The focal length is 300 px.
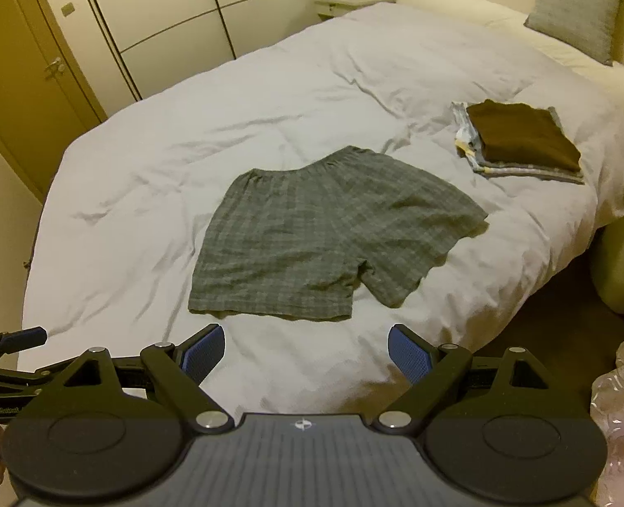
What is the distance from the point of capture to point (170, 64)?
5.708 ft

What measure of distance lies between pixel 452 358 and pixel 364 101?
33.59 inches

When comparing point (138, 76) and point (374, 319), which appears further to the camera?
point (138, 76)

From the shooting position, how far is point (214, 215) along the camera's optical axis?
60.0 centimetres

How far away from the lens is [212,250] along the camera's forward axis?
1.759 ft

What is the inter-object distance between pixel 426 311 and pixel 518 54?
40.02 inches

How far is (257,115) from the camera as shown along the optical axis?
0.806 metres

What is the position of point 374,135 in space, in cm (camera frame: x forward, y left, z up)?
(69.3, -15.5, 29.0)

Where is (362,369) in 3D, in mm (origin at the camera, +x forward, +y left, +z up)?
(393, -70, -160)

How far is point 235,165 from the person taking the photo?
703 millimetres

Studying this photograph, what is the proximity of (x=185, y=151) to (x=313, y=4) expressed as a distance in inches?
79.21

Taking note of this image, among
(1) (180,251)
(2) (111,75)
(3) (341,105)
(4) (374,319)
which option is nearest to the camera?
(4) (374,319)

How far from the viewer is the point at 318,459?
0.145ft

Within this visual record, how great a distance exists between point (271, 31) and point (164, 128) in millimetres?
1648

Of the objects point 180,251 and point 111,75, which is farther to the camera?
point 111,75

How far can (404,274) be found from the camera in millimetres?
455

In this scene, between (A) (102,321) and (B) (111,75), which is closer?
(A) (102,321)

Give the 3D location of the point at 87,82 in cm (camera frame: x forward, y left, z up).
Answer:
(139.0, 152.0, 118.3)

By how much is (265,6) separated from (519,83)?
1.957 m

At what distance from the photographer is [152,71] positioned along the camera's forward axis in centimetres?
169.9

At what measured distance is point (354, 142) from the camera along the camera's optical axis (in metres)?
0.688

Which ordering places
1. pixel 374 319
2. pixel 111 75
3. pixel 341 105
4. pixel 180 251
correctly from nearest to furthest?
pixel 374 319
pixel 180 251
pixel 341 105
pixel 111 75

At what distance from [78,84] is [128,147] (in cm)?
131.2
